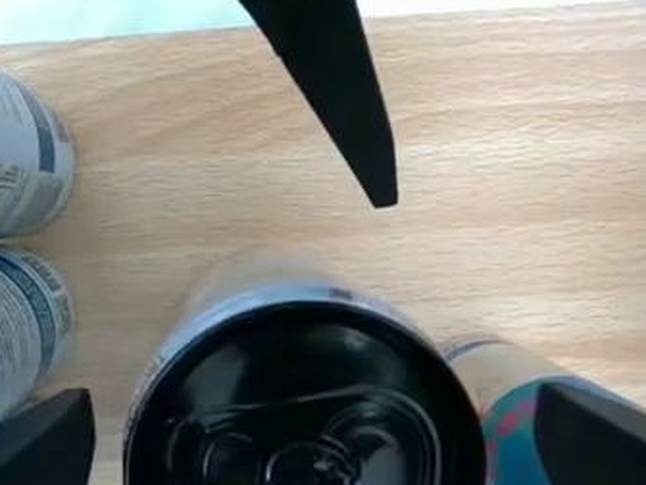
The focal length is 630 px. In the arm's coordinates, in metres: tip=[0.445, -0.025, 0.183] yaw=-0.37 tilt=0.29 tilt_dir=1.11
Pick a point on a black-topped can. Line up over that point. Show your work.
Black-topped can: at (298, 453)
Where the gripper would land: (311, 427)
Error right in the image ~ -0.004 m
Error up in the image ~ 0.000 m
Image right, in the arm's axes = (cos(yaw), sin(yaw)) = (cos(-0.37), sin(-0.37)) = (0.932, -0.362)
Image up, in the arm's axes = (-sin(yaw), cos(yaw)) = (0.362, 0.932)
Move = error right * image right + error up * image up = -0.004 * (0.932, -0.362) + 0.000 * (0.362, 0.932) = (-0.004, 0.001) m
Goal = tip + move = (0.445, -0.025) + (-0.004, 0.001) = (0.441, -0.024) m
Distance to move = sqrt((-0.004)**2 + 0.001**2) = 0.004 m
Lined up before the move (within 0.02 m)? 0.004 < 0.02, so yes
